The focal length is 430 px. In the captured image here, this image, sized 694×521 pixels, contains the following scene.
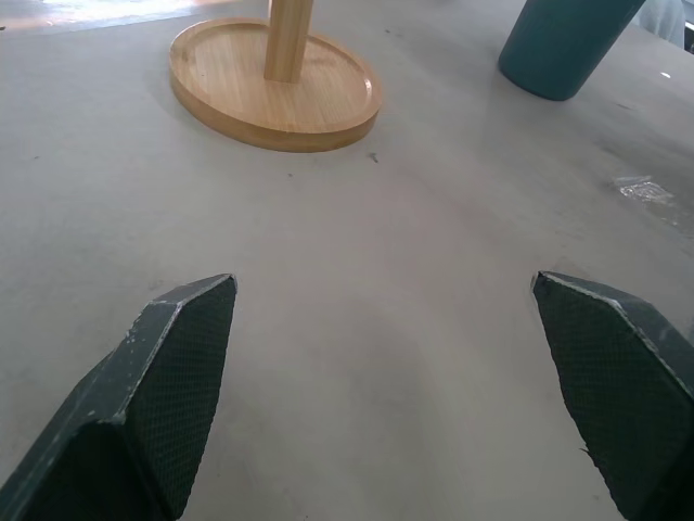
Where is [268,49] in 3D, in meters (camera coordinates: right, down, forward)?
(-0.043, -0.116, 0.233)

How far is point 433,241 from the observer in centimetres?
20.9

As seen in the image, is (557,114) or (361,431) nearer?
(361,431)

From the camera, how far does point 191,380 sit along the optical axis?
0.242 feet

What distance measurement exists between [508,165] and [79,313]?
9.76 inches

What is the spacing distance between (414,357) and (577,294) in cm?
8.5

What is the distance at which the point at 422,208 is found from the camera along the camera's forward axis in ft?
0.74

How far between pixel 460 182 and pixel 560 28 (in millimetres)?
179

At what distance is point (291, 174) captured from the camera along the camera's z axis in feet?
0.72

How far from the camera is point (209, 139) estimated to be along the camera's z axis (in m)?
0.22

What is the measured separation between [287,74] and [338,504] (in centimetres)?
22.3

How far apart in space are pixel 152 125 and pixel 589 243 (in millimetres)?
244

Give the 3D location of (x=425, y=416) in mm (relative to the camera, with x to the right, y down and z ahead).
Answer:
(26, 52, 143)

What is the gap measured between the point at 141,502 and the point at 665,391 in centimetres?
7.6

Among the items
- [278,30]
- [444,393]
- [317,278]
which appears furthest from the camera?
[278,30]

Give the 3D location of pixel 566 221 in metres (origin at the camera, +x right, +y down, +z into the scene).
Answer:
(0.129, -0.023, 0.250)

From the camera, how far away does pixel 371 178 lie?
0.23 metres

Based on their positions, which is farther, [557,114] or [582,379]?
[557,114]

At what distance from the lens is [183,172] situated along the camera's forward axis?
19.9 centimetres

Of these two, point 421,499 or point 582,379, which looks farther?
point 421,499

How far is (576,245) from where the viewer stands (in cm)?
23.6

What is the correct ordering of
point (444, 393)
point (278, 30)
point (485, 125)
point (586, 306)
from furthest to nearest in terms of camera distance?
point (485, 125) > point (278, 30) > point (444, 393) > point (586, 306)

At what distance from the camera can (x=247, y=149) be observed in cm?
22.3
